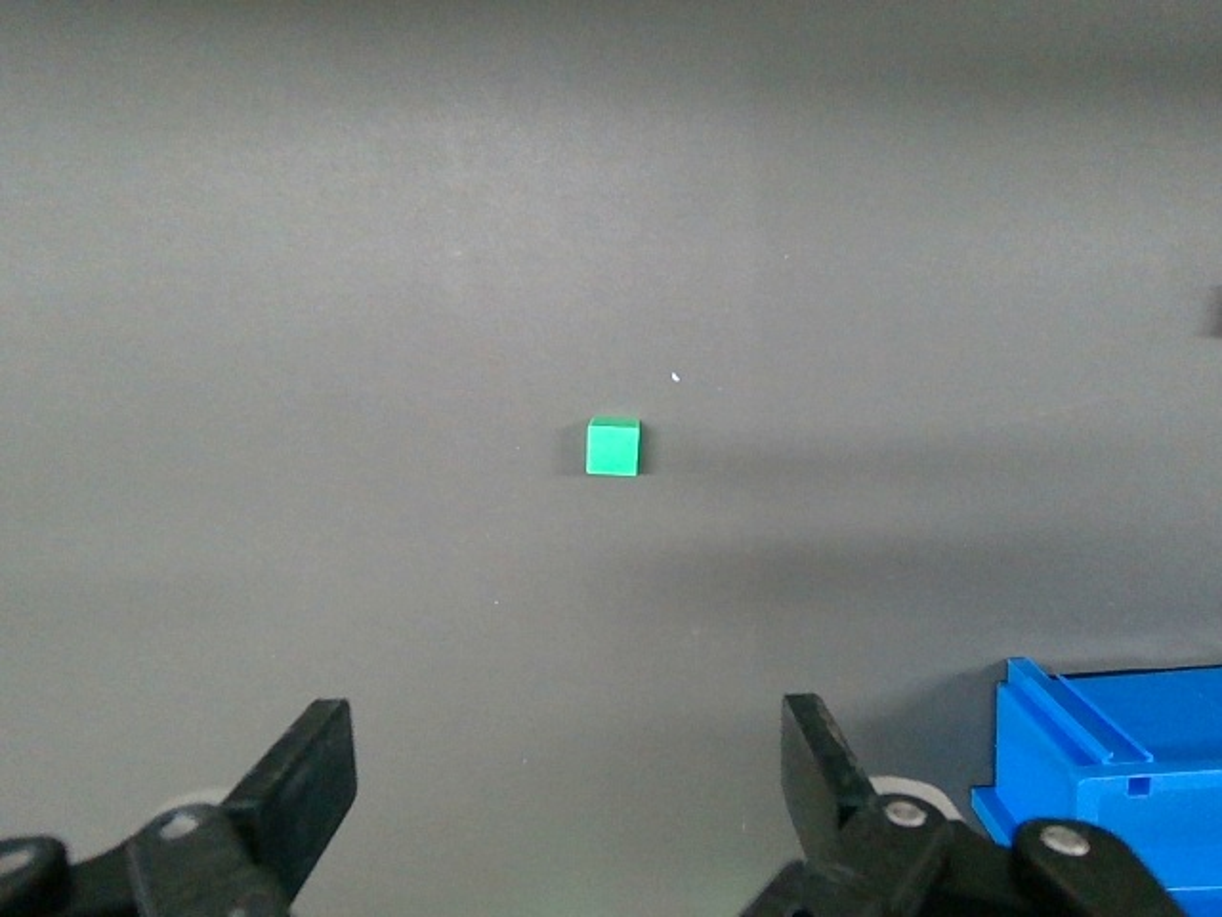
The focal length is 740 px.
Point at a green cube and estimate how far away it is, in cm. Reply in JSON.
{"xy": [611, 447], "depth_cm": 52.4}
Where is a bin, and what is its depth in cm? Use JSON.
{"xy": [1108, 767], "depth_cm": 45.1}
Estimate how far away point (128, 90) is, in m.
0.510
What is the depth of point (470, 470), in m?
0.563
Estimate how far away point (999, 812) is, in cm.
57.4
